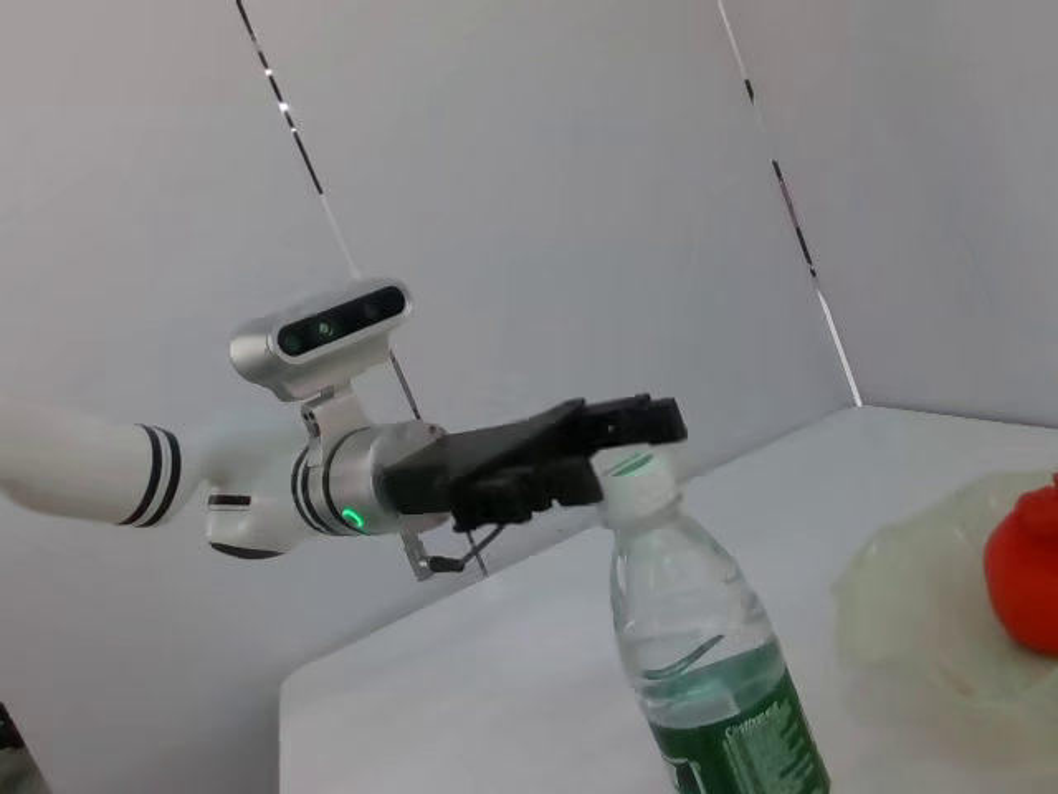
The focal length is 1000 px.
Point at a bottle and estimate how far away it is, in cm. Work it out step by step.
Pixel: (703, 662)
Opposite edges: (623, 663), (764, 610)
Apparent size = √((764 − 623)² + (663 − 610)²) = 151 px
True size ≈ 5.7 cm
Depth = focal length × true size / apparent size = 1000 × 5.7 / 151 = 37.7 cm
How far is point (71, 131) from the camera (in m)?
0.814
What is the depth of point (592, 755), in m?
0.549
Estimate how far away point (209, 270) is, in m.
0.848
